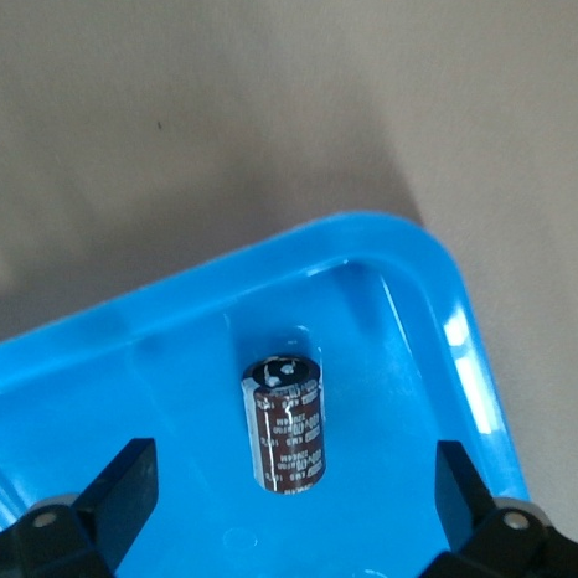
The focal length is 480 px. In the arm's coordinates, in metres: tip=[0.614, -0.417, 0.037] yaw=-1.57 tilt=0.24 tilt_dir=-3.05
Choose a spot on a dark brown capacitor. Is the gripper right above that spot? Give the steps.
Dark brown capacitor: pixel (288, 424)
Where the gripper would land: (297, 443)
Error right in the picture ≈ -0.003 m
Error up in the picture ≈ 0.008 m
Picture right, in the arm's axes = (cos(yaw), sin(yaw)) = (cos(-1.57), sin(-1.57)) = (0.001, -1.000)
Picture up, in the arm's axes = (-sin(yaw), cos(yaw)) = (1.000, 0.001)
Move = error right × picture right + error up × picture up = -0.003 × (0.001, -1.000) + 0.008 × (1.000, 0.001) = (0.008, 0.003) m
New position = tip + move = (0.614, -0.417) + (0.008, 0.003) = (0.622, -0.414) m
Length of the move = √(0.008² + 0.003²) = 0.009 m
Lined up (within 0.02 m)? 0.009 < 0.02, so yes
